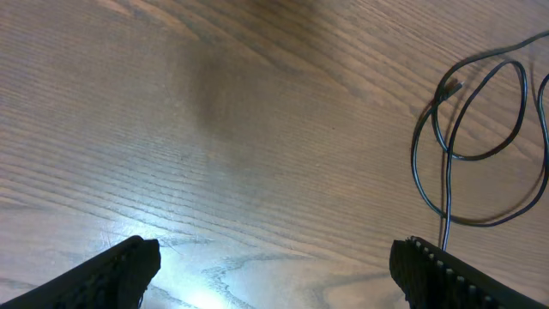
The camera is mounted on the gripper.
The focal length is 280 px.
Query: Need the farther of the point at (320, 23) and the point at (104, 260) from the camera.
Result: The point at (320, 23)
Query: Seen from the camera, which is farther off, the point at (373, 39) or the point at (169, 275)?
Result: The point at (373, 39)
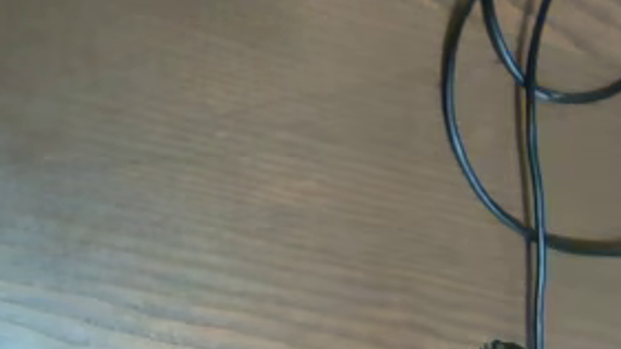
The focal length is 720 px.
Query: Need the farther of the point at (188, 325) and the point at (573, 310) from the camera.
Result: The point at (573, 310)
Query: Seen from the camera, which is farther off, the point at (418, 312) or the point at (67, 47)?
Result: The point at (418, 312)
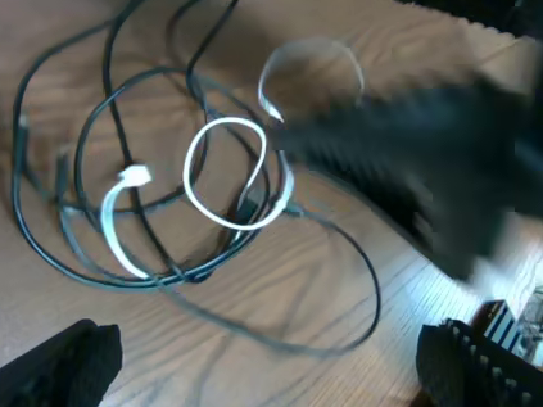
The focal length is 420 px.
Query: Need the farther of the point at (310, 283) and the point at (365, 17) from the camera.
Result: The point at (365, 17)
Query: Seen from the camera, which is farther off, the point at (362, 69) or the point at (465, 369)?
Result: The point at (362, 69)
